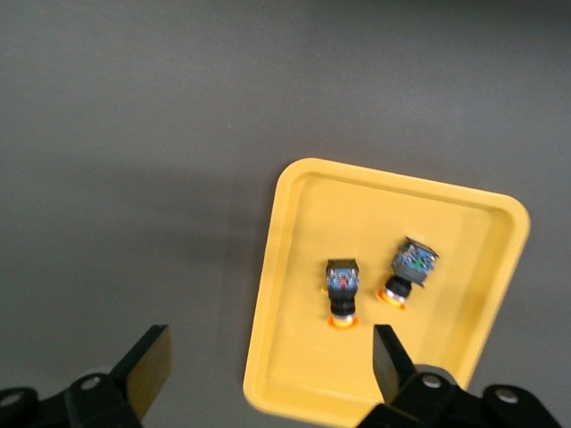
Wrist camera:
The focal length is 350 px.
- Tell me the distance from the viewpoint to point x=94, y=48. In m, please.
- It's 0.37 meters away.
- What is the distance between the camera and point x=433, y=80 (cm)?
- 35 centimeters or so.
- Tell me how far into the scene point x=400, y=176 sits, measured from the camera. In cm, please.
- I'd estimate 35 centimeters.
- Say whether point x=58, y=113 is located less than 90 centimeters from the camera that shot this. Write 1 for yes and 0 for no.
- 1
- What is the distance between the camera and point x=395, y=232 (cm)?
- I'd estimate 39 centimeters.
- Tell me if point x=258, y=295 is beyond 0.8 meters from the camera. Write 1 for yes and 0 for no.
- 0
